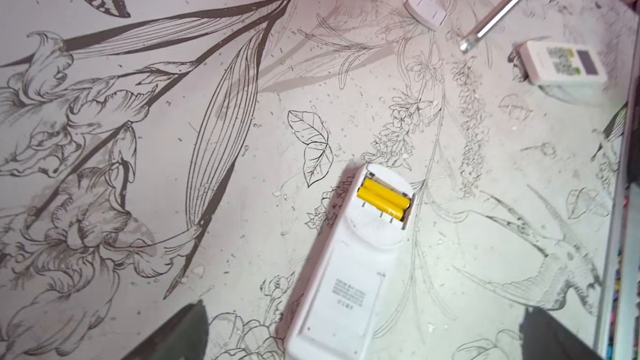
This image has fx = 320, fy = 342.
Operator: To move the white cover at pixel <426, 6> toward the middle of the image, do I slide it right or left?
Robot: left
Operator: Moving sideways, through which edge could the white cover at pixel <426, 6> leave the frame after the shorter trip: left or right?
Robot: right
